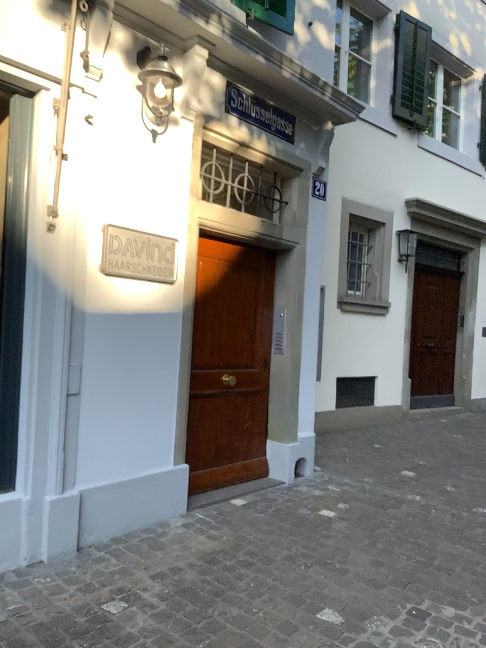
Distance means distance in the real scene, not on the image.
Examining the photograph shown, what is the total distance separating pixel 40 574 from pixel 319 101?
3.65 meters

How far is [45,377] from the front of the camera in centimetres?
277

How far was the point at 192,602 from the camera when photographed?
2.33 metres

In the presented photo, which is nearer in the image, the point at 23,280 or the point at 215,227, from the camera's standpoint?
the point at 23,280

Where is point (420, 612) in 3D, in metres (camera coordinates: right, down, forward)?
(0.77, 1.27, 2.33)

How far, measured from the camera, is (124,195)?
10.2 ft

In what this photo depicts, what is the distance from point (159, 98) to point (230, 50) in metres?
0.64

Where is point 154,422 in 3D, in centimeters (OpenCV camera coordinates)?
(-54, 65, 335)

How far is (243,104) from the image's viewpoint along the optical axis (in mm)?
3863

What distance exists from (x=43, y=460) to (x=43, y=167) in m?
1.49

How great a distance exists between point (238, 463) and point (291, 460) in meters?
0.43

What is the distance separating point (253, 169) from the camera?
4266 mm

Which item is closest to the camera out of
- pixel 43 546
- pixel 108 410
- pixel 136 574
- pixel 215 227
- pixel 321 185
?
pixel 136 574

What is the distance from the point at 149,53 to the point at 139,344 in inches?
67.7

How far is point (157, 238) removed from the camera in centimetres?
328

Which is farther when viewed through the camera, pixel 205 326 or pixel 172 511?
pixel 205 326

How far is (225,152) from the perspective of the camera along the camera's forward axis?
12.9 ft

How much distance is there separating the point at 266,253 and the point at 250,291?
341 mm

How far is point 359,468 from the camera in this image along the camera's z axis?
4.40 m

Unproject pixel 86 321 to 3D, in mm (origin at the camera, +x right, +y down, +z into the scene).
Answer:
(-848, 25, 2945)

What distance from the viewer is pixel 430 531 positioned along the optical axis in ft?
10.5

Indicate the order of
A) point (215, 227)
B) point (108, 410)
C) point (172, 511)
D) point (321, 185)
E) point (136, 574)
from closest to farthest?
point (136, 574), point (108, 410), point (172, 511), point (215, 227), point (321, 185)
